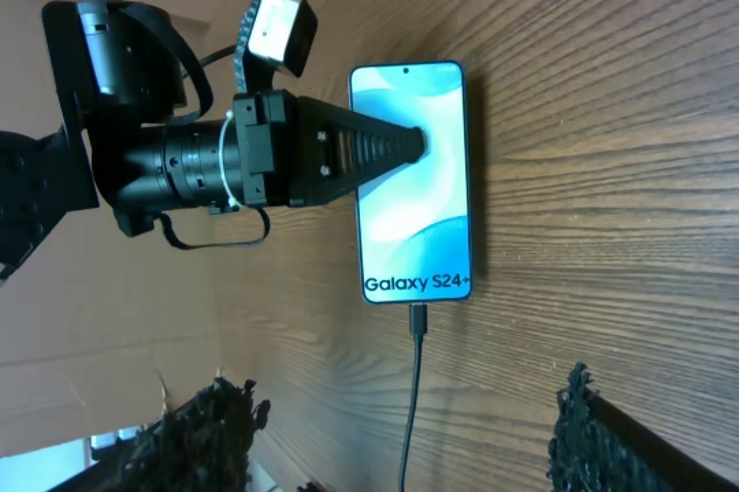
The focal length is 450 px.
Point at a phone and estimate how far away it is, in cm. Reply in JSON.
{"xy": [411, 204], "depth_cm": 29.7}
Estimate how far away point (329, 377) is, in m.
0.531
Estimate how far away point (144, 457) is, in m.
0.061
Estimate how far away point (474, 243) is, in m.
0.325
